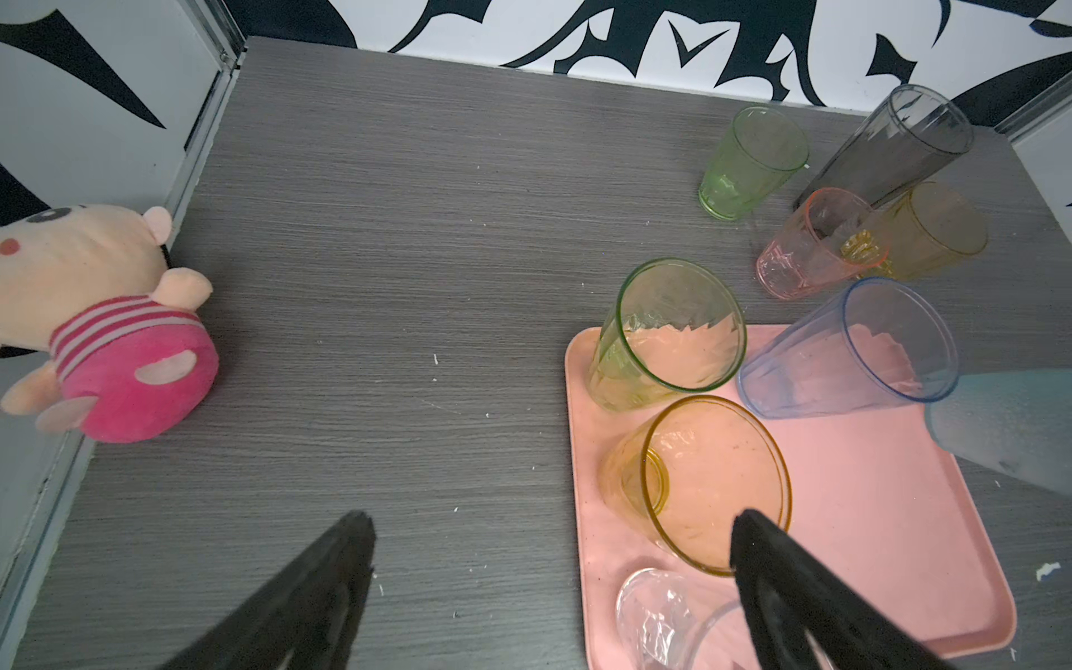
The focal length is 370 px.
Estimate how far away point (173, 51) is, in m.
0.421
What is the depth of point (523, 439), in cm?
32.8
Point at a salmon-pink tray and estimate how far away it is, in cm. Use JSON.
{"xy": [884, 520], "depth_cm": 34.2}
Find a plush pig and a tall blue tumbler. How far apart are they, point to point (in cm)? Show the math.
Plush pig: at (117, 382), depth ≈ 23.7 cm
Tall blue tumbler: at (809, 382), depth ≈ 28.7 cm
Gap in the image plane ≈ 47.5 cm
Depth gap = 28.7 - 23.7 = 5.0 cm
Total distance = √(gap in the image plane² + depth gap²) = √(47.5² + 5.0²) = 47.8 cm
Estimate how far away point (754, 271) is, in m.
0.437
